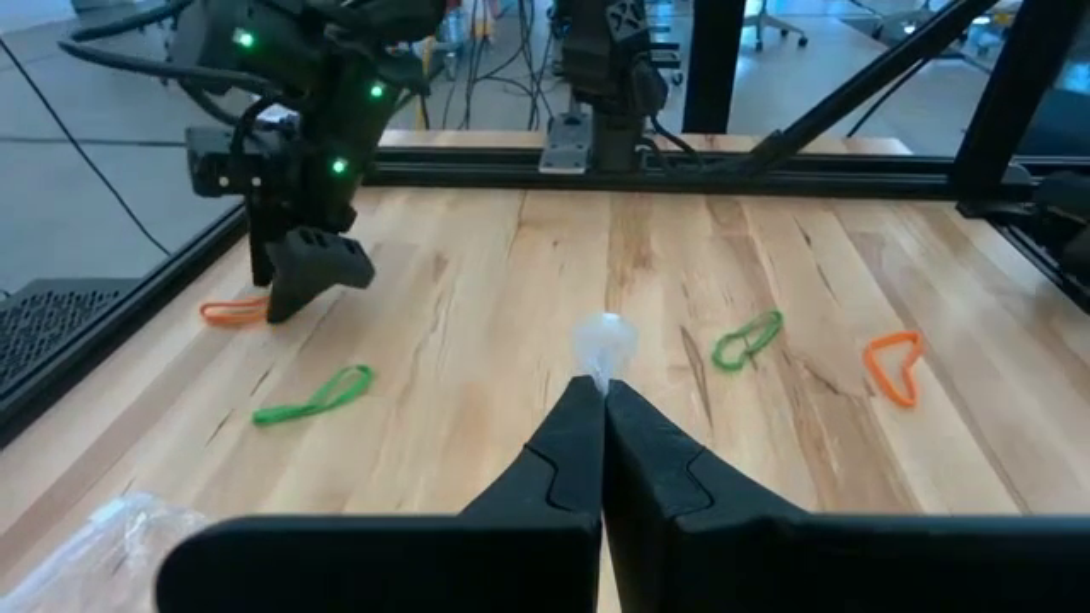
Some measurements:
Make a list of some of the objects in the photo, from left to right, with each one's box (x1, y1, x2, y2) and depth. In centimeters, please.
clear plastic bag: [0, 492, 208, 613]; 27.5 cm
green rubber band: [252, 364, 373, 426]; 36.0 cm
green rubber band: [712, 310, 783, 373]; 41.5 cm

